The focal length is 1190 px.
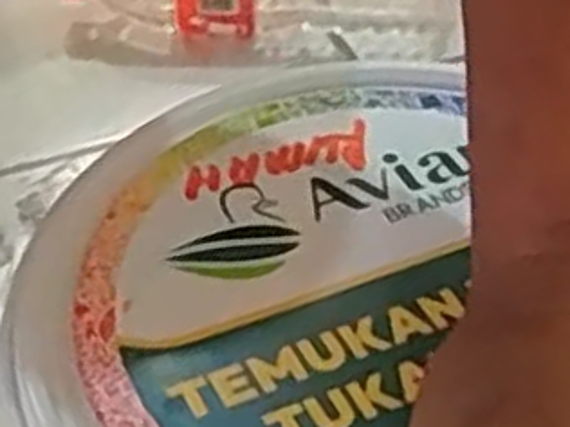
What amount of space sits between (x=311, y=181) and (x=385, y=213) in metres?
0.021

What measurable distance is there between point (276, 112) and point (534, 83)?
0.384ft

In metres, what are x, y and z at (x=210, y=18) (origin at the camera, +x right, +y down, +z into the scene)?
(-0.041, -0.108, 0.668)

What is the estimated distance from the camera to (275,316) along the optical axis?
0.863 ft

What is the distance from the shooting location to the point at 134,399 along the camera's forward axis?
0.245 metres

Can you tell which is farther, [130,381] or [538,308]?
[130,381]

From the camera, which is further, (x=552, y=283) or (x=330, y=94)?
(x=330, y=94)

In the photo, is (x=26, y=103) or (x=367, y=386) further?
(x=26, y=103)

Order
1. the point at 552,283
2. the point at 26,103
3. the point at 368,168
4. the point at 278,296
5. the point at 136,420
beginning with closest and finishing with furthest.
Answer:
the point at 552,283, the point at 136,420, the point at 278,296, the point at 368,168, the point at 26,103

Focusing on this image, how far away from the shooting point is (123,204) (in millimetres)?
288

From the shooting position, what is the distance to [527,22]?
0.208 meters

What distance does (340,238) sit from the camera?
0.282 meters

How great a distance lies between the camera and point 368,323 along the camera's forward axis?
26.1cm

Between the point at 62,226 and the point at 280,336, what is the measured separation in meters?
0.062

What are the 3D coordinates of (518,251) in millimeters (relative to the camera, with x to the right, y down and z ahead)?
(42, 7, 211)

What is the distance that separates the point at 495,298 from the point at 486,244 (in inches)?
0.42

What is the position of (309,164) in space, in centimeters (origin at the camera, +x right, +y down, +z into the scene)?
(0.6, -1.2, 30.1)

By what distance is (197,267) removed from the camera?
274mm

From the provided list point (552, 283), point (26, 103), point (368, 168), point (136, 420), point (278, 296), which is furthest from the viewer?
point (26, 103)

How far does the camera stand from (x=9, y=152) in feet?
2.055

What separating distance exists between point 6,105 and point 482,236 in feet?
1.576

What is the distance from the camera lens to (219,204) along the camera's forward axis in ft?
0.950
